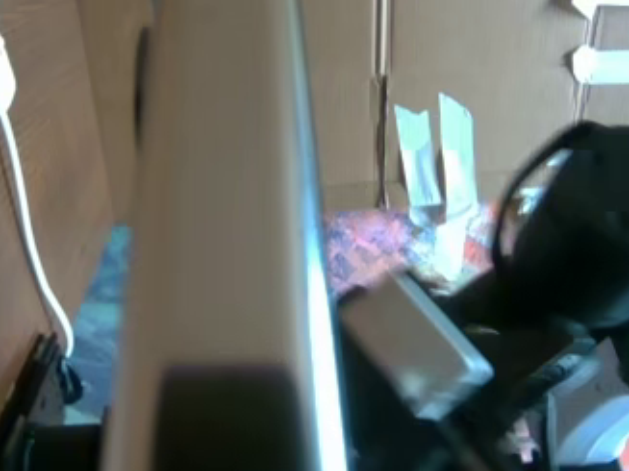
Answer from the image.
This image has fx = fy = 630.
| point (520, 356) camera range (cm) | 25.8 |
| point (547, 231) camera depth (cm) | 24.6 |
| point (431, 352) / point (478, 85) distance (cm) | 86.9 |
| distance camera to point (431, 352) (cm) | 19.5 |
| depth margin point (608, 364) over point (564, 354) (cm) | 8.3 |
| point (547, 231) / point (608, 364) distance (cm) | 14.1 |
